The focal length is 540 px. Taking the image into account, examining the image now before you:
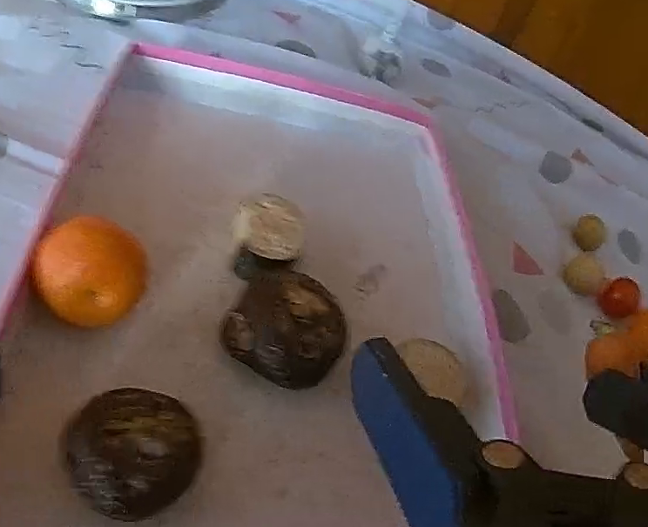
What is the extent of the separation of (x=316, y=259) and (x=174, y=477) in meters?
0.13

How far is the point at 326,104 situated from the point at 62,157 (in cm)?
15.3

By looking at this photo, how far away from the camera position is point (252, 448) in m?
0.18

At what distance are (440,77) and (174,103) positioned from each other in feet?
0.82

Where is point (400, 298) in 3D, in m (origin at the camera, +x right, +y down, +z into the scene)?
(0.037, 0.017, 0.255)

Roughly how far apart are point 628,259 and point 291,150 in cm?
29.7

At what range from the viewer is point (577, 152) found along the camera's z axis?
463 mm

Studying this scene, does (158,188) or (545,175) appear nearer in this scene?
(158,188)

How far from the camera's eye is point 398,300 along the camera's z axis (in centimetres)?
25.4

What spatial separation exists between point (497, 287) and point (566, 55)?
1.108 ft

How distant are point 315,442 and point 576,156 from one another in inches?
15.28

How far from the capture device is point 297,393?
204 millimetres

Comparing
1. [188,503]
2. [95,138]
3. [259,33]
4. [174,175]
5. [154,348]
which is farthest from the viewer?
[259,33]

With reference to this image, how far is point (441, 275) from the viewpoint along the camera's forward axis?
0.894 feet

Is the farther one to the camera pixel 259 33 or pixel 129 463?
pixel 259 33

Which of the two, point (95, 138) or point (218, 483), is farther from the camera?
point (95, 138)

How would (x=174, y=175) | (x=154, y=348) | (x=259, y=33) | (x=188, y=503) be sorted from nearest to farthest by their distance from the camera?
(x=188, y=503) < (x=154, y=348) < (x=174, y=175) < (x=259, y=33)

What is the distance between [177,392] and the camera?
184mm

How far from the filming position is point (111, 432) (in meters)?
0.14

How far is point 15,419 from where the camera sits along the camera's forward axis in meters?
0.15

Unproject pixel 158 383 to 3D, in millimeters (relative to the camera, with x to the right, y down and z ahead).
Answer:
(-58, 44, 183)

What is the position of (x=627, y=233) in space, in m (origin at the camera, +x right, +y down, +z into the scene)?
(0.267, -0.016, 0.410)

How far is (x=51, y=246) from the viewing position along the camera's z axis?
16.2 centimetres
